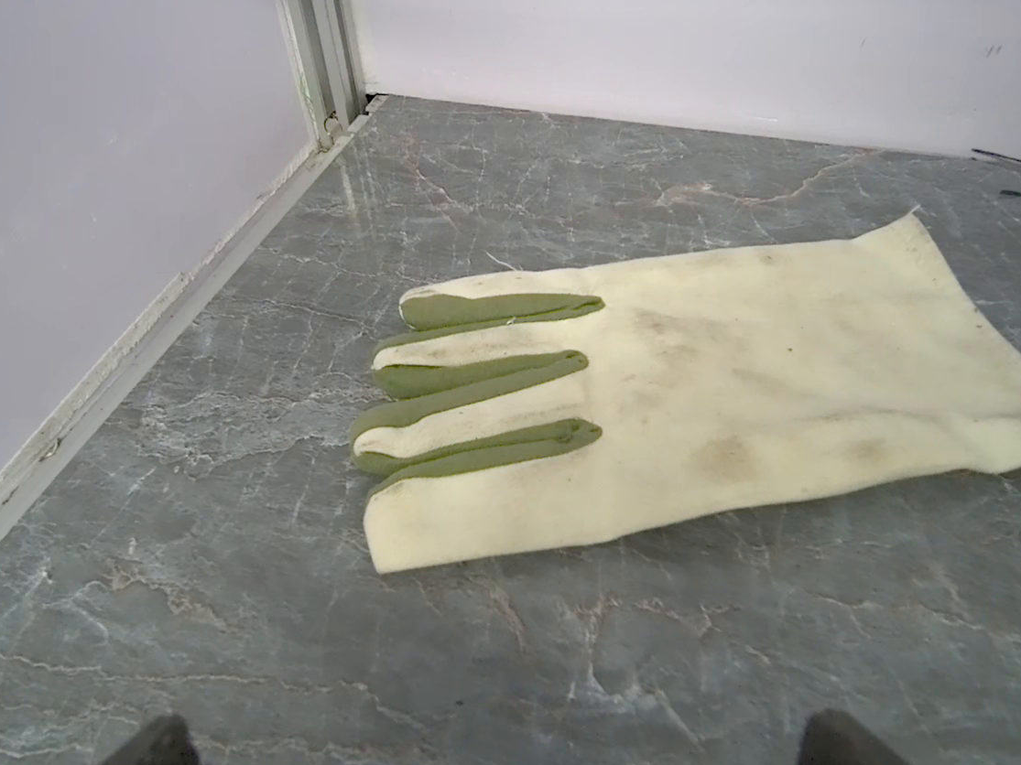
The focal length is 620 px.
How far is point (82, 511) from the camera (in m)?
0.219
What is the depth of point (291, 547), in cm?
20.3
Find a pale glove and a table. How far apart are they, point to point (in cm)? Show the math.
Pale glove: at (694, 393), depth: about 23.2 cm
Table: at (456, 621), depth: about 18.6 cm
Difference in the image plane: about 11.0 cm
Depth difference = 23.2 - 18.6 = 4.6 cm
Distance = sqrt(difference in the image plane^2 + depth difference^2) = sqrt(11.0^2 + 4.6^2) = 11.9 cm
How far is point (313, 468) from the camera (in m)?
0.222
